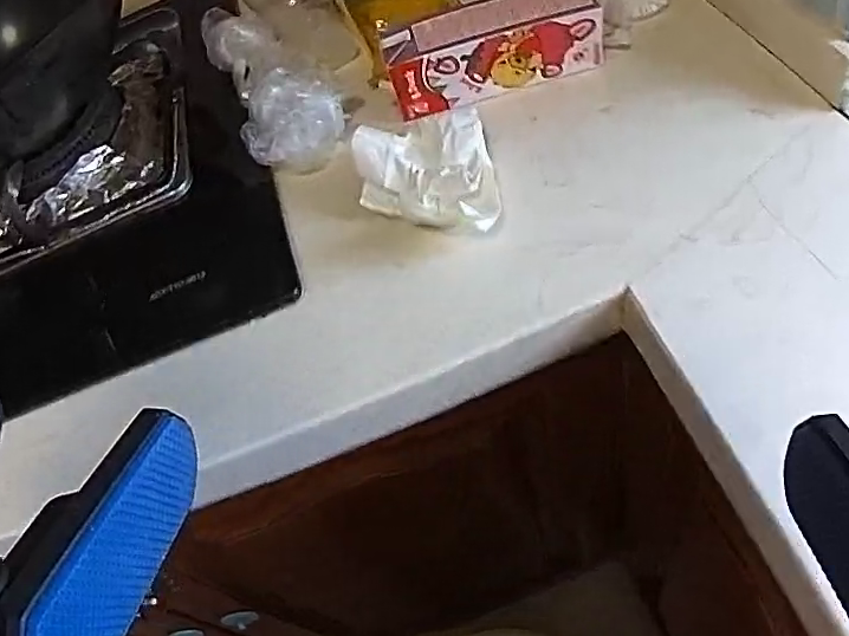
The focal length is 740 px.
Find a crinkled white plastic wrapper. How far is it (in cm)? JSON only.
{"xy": [433, 172], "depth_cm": 39.3}
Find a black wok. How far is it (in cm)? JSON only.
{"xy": [19, 75], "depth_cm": 34.9}
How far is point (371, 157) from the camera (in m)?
0.40
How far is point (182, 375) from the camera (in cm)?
37.2
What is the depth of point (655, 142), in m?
0.43
